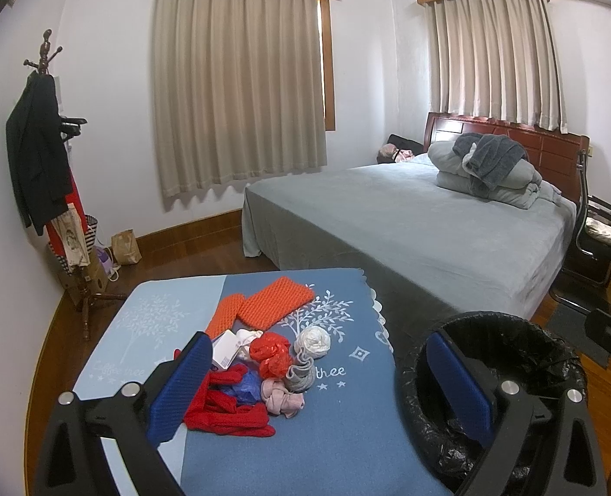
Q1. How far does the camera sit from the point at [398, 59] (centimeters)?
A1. ~254.7 cm

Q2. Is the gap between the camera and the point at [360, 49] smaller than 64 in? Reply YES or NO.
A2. NO

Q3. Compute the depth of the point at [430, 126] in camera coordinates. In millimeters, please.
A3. ~2465 mm

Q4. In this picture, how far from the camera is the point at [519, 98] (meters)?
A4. ~1.471 m

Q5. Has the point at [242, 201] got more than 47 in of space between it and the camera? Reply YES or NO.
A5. YES

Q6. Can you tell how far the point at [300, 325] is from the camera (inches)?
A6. ~18.5 in

